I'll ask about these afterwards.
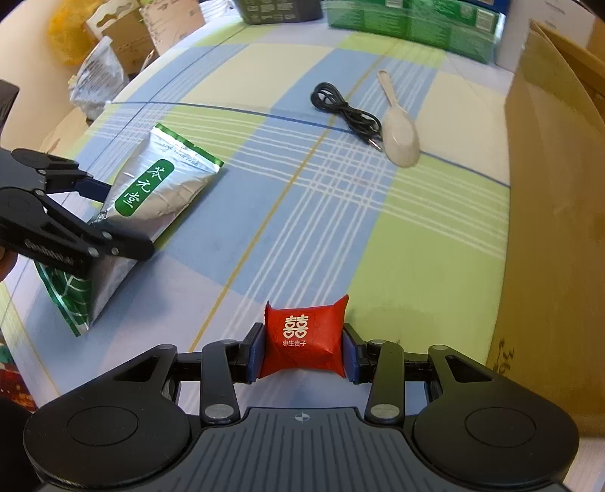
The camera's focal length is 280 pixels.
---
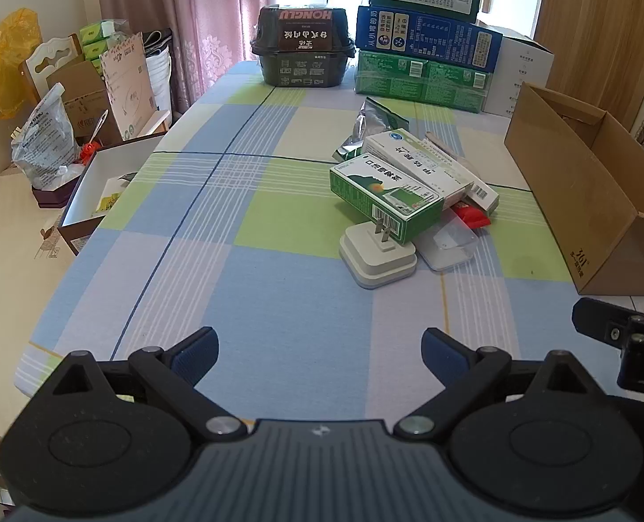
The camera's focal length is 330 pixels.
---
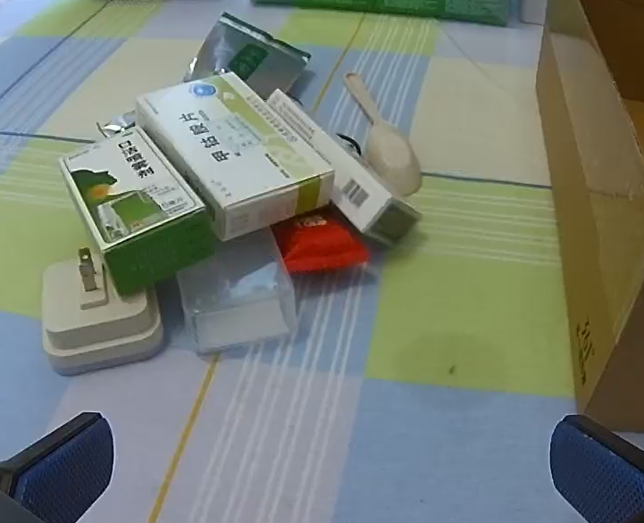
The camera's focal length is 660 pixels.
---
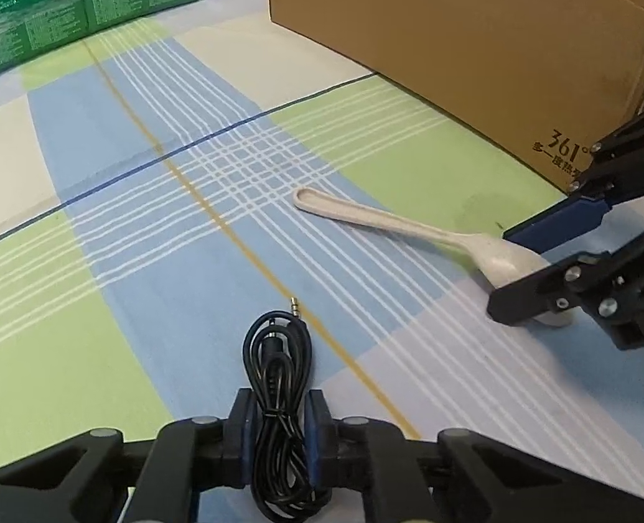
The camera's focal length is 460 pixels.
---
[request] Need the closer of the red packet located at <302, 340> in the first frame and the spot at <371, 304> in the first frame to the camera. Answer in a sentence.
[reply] It looks like the red packet located at <302, 340> in the first frame is nearer.
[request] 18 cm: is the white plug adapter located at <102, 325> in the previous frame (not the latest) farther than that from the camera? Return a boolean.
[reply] True
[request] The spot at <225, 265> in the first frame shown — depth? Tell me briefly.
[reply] Somewhere near 20.2 cm.
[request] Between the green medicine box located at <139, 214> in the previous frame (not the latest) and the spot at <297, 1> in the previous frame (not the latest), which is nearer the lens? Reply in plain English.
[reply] The green medicine box located at <139, 214> in the previous frame (not the latest), it seems.
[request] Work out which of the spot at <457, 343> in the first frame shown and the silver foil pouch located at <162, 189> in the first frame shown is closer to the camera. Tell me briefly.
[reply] Closer: the spot at <457, 343> in the first frame shown
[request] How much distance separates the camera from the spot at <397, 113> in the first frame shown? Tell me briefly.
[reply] About 21.8 cm from the camera.
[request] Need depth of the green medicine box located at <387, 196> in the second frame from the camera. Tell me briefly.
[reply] Close to 29.1 cm.
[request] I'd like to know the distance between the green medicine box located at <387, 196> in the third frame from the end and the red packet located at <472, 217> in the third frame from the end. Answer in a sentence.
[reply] They're about 10.4 cm apart.
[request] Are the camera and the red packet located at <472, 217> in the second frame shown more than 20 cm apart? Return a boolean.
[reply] True
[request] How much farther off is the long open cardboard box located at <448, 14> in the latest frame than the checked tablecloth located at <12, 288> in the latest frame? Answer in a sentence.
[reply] My estimate is 6.1 cm.
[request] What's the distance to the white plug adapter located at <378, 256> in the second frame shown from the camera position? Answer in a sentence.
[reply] It's about 28.6 cm away.
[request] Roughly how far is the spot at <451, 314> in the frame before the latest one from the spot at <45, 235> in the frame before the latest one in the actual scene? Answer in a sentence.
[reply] That's roughly 23.5 cm.
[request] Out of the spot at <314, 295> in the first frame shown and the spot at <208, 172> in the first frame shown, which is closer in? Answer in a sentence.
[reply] The spot at <314, 295> in the first frame shown is nearer the lens.
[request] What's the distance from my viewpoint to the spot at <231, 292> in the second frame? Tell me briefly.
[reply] Around 29.5 cm.
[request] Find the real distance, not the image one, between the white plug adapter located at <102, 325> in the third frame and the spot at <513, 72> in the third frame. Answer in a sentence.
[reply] My estimate is 39.0 cm.
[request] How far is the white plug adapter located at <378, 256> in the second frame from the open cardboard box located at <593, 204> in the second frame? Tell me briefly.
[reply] Best guess: 24.6 cm.
